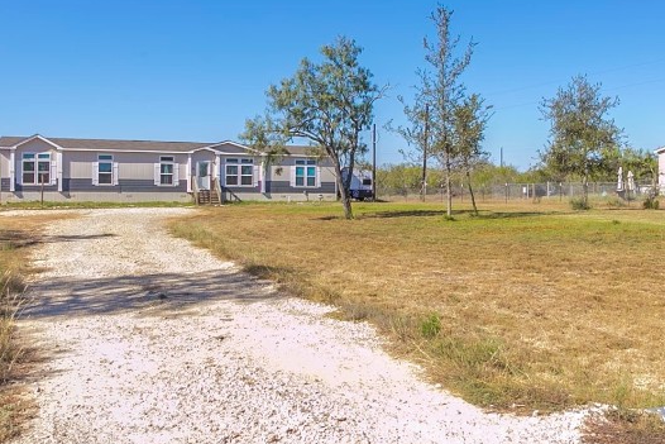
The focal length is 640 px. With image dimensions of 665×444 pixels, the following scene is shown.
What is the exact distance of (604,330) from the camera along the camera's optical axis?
22.3ft

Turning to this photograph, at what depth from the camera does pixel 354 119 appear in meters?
28.5

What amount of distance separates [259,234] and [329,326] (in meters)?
13.2

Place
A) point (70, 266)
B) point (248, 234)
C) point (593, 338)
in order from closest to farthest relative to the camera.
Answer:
1. point (593, 338)
2. point (70, 266)
3. point (248, 234)

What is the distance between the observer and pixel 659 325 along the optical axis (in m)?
6.97

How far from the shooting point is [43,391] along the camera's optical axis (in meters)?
5.20

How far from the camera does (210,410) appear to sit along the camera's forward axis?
462cm

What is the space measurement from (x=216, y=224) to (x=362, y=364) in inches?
745

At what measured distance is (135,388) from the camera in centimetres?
517

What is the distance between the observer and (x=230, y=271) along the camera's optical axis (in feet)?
37.5

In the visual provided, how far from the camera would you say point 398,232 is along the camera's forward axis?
21086 mm

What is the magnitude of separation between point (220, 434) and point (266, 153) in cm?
2545

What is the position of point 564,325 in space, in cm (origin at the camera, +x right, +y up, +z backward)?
(263, -117, -708)

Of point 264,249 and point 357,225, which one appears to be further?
point 357,225

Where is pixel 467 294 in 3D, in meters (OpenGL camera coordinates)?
(1.99, -1.04, -9.25)

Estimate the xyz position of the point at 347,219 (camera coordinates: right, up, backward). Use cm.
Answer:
(77, 13, -2794)

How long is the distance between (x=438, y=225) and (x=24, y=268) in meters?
14.9

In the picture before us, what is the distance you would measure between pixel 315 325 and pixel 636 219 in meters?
20.7

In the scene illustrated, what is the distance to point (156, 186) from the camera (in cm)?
4709

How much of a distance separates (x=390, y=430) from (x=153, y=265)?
9304 mm

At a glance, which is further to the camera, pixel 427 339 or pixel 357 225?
pixel 357 225

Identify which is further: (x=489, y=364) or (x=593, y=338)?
(x=593, y=338)

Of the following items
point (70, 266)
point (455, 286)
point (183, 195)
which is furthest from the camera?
point (183, 195)
